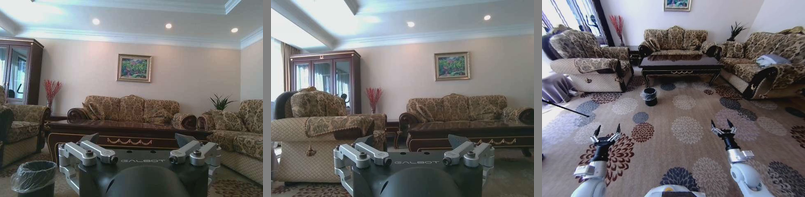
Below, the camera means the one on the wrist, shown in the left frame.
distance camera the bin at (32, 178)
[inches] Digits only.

39.7

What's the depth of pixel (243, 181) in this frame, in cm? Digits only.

164.2

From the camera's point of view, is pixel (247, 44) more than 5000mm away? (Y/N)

N

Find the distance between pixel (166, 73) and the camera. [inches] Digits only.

151.0

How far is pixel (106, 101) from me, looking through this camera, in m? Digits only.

3.439

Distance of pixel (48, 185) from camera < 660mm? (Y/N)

N

